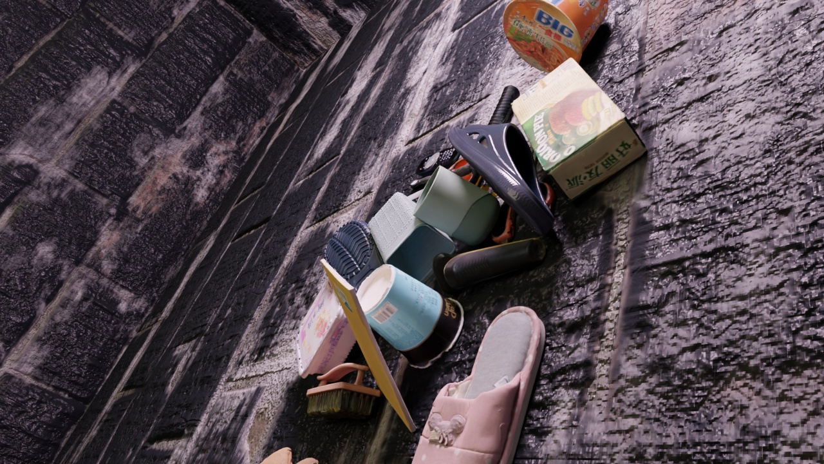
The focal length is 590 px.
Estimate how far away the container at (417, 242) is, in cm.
93.1
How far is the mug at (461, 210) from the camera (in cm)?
86.5
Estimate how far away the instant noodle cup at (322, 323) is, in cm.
98.3
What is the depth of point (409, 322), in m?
0.74
